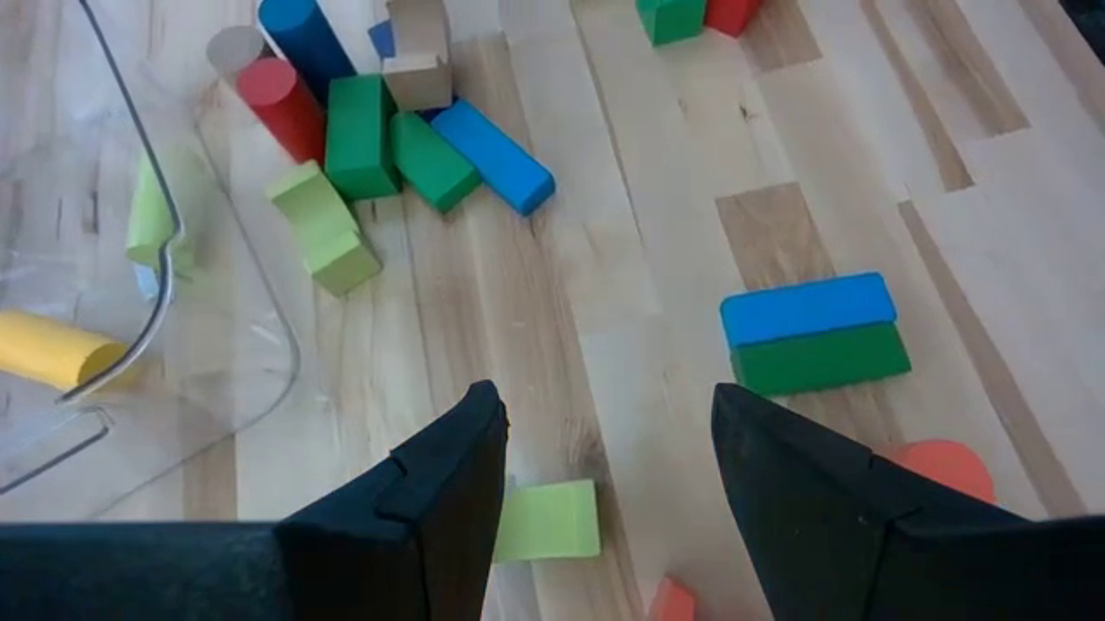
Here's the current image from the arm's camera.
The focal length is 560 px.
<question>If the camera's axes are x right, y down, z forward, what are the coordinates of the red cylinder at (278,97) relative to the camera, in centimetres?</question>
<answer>(-13.4, -10.6, 26.7)</answer>
